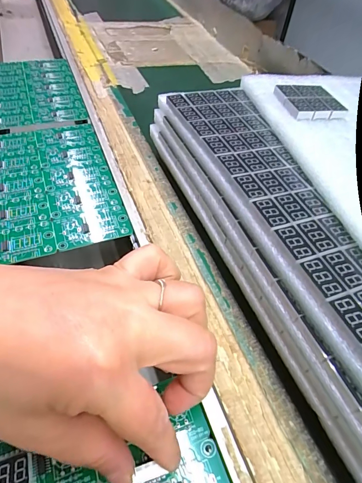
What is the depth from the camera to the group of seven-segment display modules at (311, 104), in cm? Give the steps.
Opposite edges: (274, 89), (347, 110)
Real size across the view: about 6.4 cm
Size in the image = sqrt((347 - 274)^2 + (110 - 89)^2) = 76 px
Focal length: about 320 px
Distance from the camera = focal length * real size / size in the image = 320 * 6.4 / 76 = 26.9 cm
